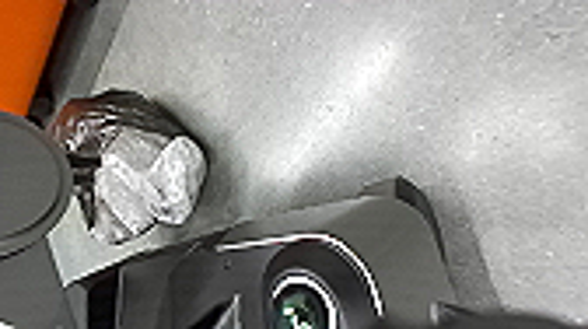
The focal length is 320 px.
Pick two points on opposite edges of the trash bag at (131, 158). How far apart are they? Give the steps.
Actual span ≈ 28.1 cm
Endpoints: (106, 94), (157, 221)
Apparent span = √((157 - 106)² + (221 - 94)²) = 137 px
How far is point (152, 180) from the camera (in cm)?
59.0
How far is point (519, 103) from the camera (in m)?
0.39
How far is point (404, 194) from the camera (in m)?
0.37
